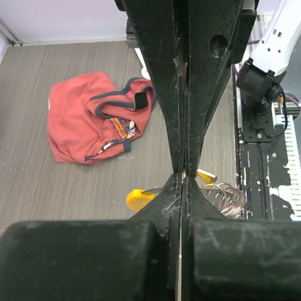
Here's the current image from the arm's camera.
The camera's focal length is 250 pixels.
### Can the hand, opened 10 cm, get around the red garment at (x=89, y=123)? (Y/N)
N

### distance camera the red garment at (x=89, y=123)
585 mm

